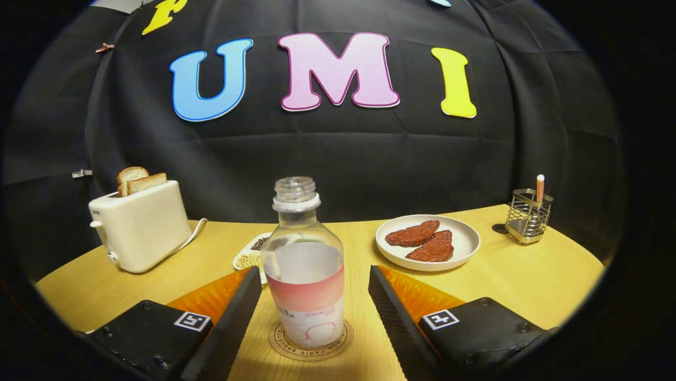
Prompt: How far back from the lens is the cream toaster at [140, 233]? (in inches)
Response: Maybe 9.8 in.

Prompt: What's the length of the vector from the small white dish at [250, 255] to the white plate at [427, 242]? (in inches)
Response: About 12.0 in.

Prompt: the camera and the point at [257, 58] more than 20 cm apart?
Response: yes

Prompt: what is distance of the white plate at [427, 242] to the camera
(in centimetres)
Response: Around 36.5 cm.

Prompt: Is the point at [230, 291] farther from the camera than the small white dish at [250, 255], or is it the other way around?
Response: Farther: the small white dish at [250, 255]

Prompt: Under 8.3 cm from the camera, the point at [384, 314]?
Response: no

